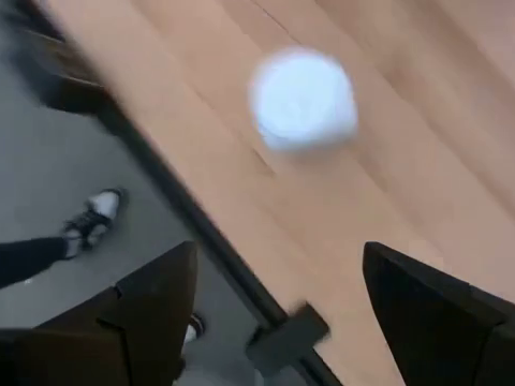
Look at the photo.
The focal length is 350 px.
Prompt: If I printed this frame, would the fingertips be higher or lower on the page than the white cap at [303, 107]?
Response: In the frame, the fingertips appear lower than the white cap at [303, 107].

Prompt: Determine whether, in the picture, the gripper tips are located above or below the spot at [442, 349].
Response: In the picture, the gripper tips are above the spot at [442, 349].

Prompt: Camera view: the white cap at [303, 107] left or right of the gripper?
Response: Right, as far as I can tell.

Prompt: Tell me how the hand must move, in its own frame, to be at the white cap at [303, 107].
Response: Shift 1.1cm right, 3.9cm up and 5.8cm forward.

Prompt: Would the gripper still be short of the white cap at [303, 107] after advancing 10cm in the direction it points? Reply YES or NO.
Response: NO

